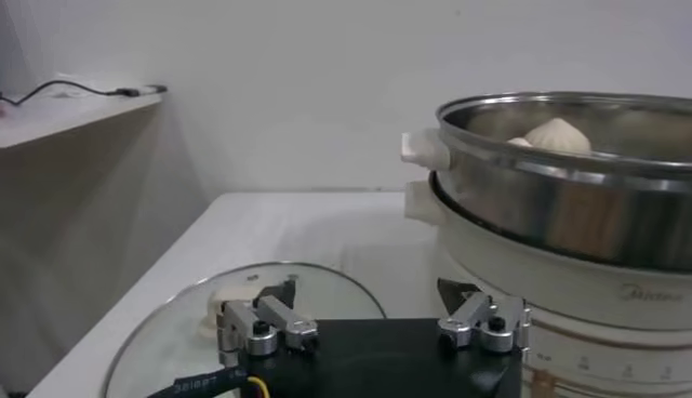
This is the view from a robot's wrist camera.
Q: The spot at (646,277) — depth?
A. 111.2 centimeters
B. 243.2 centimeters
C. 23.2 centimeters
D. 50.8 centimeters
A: C
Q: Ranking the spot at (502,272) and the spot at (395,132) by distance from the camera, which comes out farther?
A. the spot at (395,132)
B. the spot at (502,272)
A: A
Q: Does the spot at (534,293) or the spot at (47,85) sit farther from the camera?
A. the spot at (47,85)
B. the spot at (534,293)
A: A
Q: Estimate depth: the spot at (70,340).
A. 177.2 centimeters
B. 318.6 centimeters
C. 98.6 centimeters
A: C
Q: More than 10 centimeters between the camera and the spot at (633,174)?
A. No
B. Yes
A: B
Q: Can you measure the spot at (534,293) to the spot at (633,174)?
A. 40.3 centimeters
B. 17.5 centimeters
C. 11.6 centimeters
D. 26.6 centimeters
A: C
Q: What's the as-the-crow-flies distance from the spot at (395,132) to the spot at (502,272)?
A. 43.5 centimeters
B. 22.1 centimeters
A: A
